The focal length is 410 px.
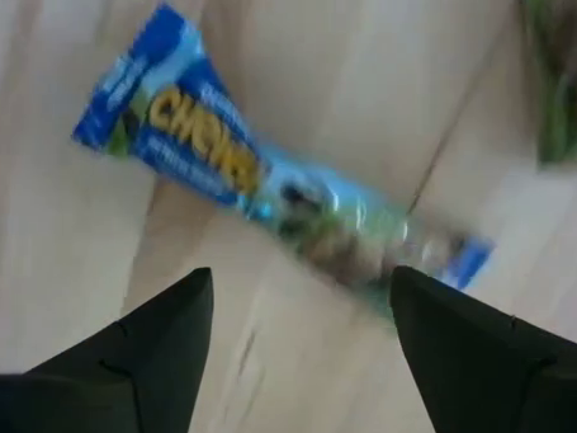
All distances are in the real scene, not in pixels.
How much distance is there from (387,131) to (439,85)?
0.067 ft

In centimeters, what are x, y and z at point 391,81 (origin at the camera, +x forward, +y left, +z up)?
(12.7, -3.1, 4.1)

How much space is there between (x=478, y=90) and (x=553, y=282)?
0.07m

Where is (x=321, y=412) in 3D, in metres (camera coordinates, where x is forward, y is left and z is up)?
(0.161, -0.013, -0.076)

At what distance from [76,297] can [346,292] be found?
9.5 cm

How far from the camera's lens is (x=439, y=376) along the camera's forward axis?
0.08 metres

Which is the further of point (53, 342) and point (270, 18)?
point (53, 342)

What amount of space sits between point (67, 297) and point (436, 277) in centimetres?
12.9

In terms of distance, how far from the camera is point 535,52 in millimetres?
126

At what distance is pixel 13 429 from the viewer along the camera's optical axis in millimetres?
35

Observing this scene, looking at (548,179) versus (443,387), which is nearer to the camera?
(443,387)

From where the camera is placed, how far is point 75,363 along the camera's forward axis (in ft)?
0.20

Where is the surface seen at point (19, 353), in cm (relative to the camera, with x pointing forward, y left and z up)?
(14.7, 9.9, -5.0)

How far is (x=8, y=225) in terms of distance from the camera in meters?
0.13

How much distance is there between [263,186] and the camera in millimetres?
126

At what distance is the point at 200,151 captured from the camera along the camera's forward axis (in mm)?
116

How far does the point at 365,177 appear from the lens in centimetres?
13.5

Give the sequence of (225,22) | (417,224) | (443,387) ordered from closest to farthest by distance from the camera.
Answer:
(443,387)
(225,22)
(417,224)

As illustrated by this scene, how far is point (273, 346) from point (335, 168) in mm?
68

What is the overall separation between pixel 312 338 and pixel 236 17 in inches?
4.31

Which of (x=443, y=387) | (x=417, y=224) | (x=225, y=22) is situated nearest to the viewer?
(x=443, y=387)

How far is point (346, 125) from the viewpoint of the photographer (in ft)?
0.43
